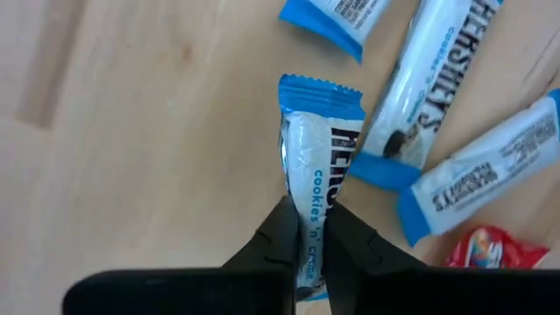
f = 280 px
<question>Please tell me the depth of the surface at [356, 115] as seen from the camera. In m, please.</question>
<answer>About 0.094 metres.</answer>
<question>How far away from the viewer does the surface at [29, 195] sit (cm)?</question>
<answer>Roughly 10.7 centimetres from the viewpoint.</answer>
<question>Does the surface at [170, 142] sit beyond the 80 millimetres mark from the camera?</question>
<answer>Yes.</answer>
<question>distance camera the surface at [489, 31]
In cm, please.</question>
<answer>The surface at [489, 31] sits about 11.6 centimetres away.</answer>
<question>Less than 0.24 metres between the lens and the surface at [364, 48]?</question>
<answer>Yes.</answer>
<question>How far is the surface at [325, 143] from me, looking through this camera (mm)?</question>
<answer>Roughly 89 millimetres.</answer>
